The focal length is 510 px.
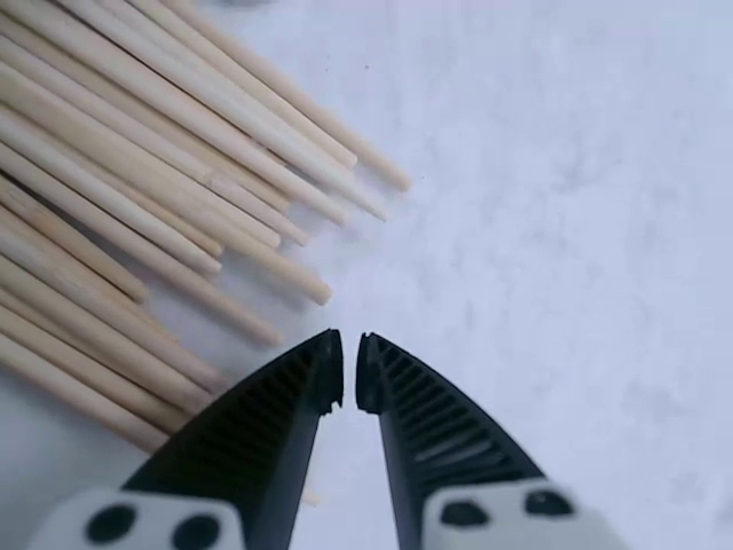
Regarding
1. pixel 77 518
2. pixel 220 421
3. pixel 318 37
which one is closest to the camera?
pixel 77 518

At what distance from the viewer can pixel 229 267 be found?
14.4 cm

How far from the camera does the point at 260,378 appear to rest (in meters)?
0.110

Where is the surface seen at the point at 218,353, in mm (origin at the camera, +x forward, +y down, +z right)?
(139, 21, -43)

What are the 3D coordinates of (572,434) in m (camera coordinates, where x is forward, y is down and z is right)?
(0.169, 0.052, 0.063)

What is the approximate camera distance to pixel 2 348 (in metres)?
0.122

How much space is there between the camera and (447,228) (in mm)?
165

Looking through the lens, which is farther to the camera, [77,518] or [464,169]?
[464,169]

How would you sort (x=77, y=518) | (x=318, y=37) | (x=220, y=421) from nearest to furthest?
(x=77, y=518) < (x=220, y=421) < (x=318, y=37)

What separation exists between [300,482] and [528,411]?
8.7 cm

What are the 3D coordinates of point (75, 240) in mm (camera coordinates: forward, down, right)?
(129, -9, -76)

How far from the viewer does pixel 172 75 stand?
0.137m

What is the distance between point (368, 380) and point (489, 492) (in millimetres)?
45

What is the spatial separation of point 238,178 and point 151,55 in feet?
0.126

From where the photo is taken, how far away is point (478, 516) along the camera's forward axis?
2.86 inches

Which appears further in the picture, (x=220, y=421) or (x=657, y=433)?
(x=657, y=433)

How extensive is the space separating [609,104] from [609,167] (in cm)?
2.4

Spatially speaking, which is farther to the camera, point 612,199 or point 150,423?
point 612,199

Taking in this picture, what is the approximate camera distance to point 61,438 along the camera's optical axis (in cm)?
12.5

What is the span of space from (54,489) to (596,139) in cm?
19.7

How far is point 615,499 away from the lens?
0.561ft

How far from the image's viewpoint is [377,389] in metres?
0.112

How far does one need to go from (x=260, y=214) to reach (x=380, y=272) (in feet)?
0.129
